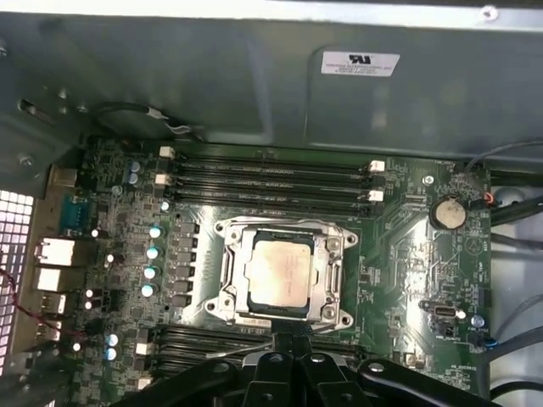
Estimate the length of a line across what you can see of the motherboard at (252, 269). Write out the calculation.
Real size ≈ 29.2 cm
Edge pixels: (85, 272), (490, 267)
Size in the image = √((490 − 85)² + (272 − 267)²) = 405 px
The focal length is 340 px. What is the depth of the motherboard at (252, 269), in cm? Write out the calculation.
Depth = focal length × real size / size in the image = 340 × 29.2 / 405 = 24.5 cm
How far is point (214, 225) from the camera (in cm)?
24.7
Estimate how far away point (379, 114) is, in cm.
18.6
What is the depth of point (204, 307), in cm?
23.8
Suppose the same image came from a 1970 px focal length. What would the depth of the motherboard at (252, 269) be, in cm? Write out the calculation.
Depth = focal length × real size / size in the image = 1970 × 29.2 / 405 = 142.0 cm
